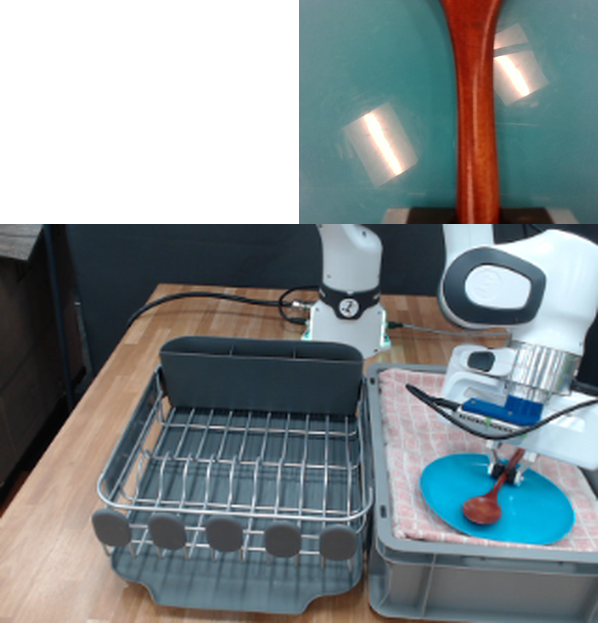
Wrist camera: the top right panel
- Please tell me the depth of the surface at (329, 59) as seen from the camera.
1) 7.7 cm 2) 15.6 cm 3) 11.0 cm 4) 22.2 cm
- 1) 7.7 cm
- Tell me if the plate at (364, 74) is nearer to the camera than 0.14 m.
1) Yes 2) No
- 1) Yes
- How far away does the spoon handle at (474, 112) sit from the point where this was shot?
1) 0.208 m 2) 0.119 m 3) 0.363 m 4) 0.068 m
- 4) 0.068 m
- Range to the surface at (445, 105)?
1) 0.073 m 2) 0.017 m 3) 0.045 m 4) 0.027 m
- 1) 0.073 m
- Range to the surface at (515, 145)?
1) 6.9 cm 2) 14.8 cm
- 1) 6.9 cm
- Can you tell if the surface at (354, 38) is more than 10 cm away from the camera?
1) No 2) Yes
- 1) No
